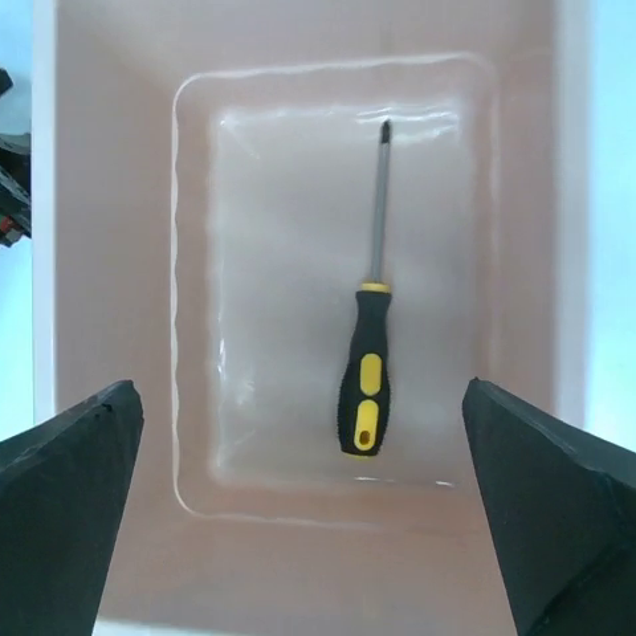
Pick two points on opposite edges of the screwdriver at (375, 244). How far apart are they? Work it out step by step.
Physical size ≈ 19.6 cm
Endpoints: (360, 454), (384, 123)
Size in pixels = √((384 − 360)² + (454 − 123)²) = 332 px
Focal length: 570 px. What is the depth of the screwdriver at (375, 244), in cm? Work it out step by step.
Depth = focal length × physical size / size in pixels = 570 × 19.6 / 332 = 33.7 cm
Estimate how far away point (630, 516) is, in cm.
7.3
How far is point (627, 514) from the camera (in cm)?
7.4
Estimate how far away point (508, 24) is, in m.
0.270
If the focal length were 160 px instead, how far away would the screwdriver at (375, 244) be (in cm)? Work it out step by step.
Depth = focal length × physical size / size in pixels = 160 × 19.6 / 332 = 9.4 cm
